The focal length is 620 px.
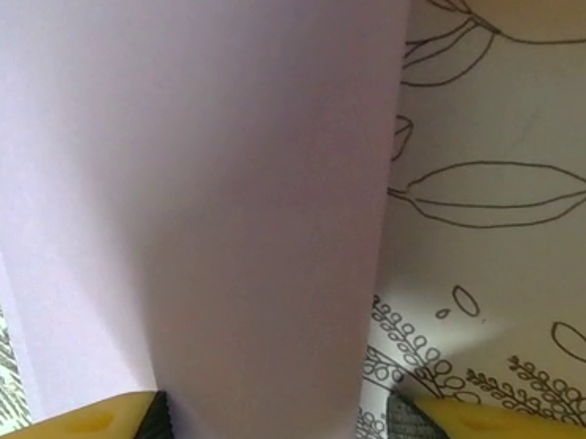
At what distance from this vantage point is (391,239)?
0.258 feet

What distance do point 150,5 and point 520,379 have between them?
0.066m

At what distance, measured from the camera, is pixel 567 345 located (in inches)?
2.87

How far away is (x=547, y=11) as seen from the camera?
2.23 inches

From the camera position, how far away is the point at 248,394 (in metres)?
0.096

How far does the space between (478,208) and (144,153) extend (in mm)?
45

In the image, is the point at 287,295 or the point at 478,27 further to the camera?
the point at 287,295

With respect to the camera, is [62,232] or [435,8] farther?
[62,232]

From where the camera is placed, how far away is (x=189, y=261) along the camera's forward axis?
8.9 cm

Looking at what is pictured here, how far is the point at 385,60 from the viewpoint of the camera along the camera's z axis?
67 mm

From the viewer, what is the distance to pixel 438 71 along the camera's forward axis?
65 millimetres

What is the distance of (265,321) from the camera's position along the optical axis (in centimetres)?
8.9

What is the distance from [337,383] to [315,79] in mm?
47

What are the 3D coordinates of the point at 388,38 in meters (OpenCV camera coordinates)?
(0.010, -0.019, 0.065)

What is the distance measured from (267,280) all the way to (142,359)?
1.31 inches

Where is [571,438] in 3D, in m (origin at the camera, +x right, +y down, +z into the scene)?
(0.033, 0.026, 0.075)

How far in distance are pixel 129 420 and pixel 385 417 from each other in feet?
0.126

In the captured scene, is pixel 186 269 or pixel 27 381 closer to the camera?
pixel 186 269

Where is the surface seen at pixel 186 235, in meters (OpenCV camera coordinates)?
(-0.015, 0.002, 0.087)

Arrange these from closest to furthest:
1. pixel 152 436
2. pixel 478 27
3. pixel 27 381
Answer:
pixel 478 27, pixel 152 436, pixel 27 381

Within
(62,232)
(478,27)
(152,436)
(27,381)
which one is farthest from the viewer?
(27,381)

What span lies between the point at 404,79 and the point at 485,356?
37 millimetres

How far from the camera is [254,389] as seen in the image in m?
0.095
